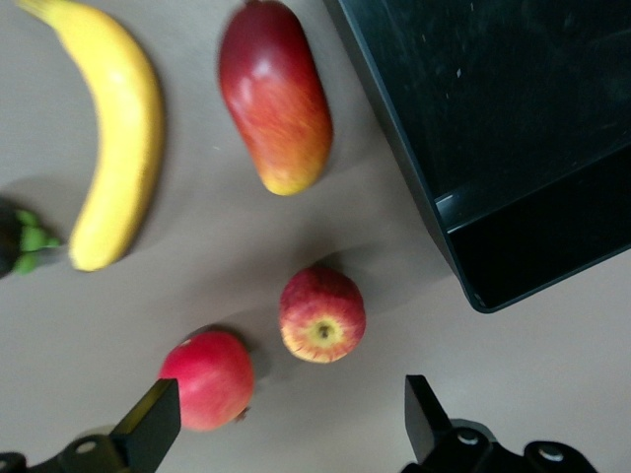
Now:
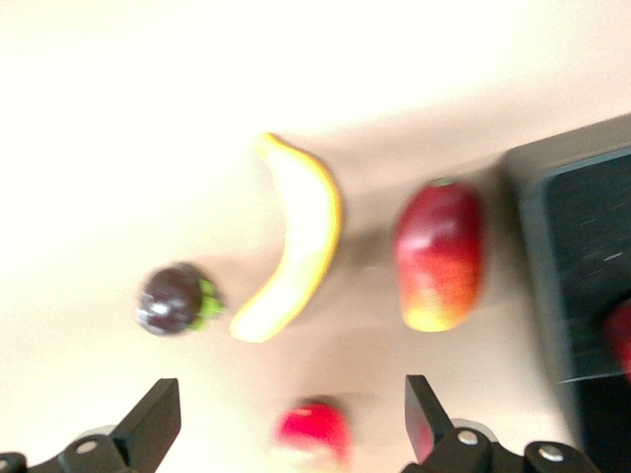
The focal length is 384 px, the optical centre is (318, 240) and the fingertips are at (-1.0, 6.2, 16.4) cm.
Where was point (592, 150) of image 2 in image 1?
out of view
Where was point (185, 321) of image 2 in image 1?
[5, 265]
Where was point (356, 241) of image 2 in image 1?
[190, 118]
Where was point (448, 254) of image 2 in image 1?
[283, 83]
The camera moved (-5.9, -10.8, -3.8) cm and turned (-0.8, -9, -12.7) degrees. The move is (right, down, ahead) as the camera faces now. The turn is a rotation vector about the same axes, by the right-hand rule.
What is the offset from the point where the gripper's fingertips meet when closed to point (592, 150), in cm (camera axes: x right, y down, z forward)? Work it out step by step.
Match in image 1: out of view, so can't triangulate
Estimated depth ≈ 22.7 cm
Right of the camera ≈ 16.4 cm
Down from the camera ≈ -5.4 cm
Offset = (right, down, depth) - fingertips = (16.4, -5.4, 22.7) - (-1.0, 6.2, 16.4) = (17.4, -11.6, 6.3) cm
Between the fingers? no
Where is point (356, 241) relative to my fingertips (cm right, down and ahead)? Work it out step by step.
Match in image 1: (190, 118)
Lens distortion: small
Corrected for the turn = (190, 118) rotated by (0.8, 9, 12.7) degrees = (282, 98)
Shift in y = 98 - 241 = -143 px
Pixels from centre = 98 - 240 = -142 px
Depth = (focal length × move down - pixels from centre × move ahead) / shift = (384 × (-10.8) - (-142) × (-3.8)) / (-143) = (-4147.2 - 539.6) / (-143) = -4686.8 / (-143) = 32.8 cm
Right of the camera = (x - centre x) × depth / focal length = (356 - 318) × 32.8 / 384 = 3.2 cm
Down from the camera = (y - centre y) × depth / focal length = (241 - 240) × 32.8 / 384 = 0.1 cm
Offset = (right, down, depth) - fingertips = (3.2, 0.1, 32.8) - (-1.0, 6.2, 16.4) = (4.2, -6.1, 16.4) cm
Between the fingers? no
